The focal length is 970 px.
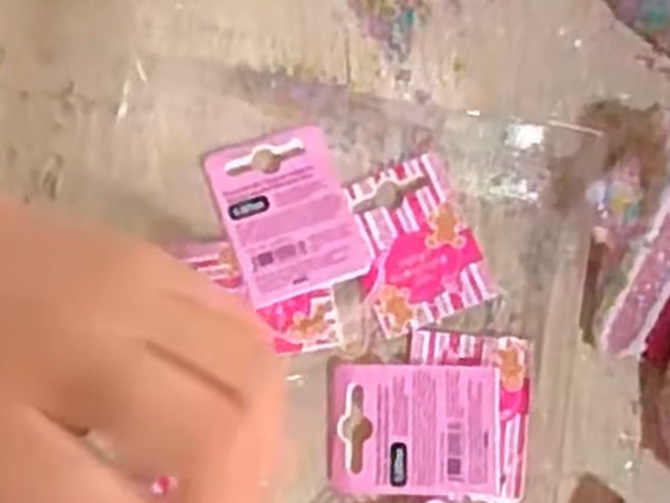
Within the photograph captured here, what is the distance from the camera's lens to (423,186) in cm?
35.9

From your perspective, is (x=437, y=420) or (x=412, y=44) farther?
(x=412, y=44)

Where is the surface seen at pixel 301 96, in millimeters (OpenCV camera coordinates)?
(-13, -59, 373)

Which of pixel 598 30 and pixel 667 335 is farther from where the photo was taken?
pixel 598 30

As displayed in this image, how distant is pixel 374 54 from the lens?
1.245ft

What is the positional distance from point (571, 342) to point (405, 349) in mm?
62

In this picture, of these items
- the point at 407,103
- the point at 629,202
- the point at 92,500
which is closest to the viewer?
the point at 92,500

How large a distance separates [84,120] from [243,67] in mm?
64

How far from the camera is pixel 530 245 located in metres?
0.36

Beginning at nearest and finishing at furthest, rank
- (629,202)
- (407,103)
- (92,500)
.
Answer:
1. (92,500)
2. (629,202)
3. (407,103)

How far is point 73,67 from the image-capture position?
14.71 inches

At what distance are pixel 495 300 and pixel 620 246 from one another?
4.8 centimetres

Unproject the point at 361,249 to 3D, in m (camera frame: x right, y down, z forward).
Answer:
(0.010, -0.001, 0.353)

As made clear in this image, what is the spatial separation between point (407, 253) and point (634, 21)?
12.9cm

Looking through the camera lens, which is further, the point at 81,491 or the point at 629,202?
the point at 629,202

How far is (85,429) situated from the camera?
0.626ft

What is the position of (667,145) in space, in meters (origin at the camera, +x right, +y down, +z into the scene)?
(0.108, -0.034, 0.314)

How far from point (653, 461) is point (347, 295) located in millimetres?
127

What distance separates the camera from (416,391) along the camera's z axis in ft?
1.10

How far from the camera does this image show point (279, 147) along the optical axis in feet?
1.17

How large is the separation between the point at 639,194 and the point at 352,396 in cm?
12.1

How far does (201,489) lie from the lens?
7.48 inches

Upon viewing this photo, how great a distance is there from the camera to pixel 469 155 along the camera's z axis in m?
0.37
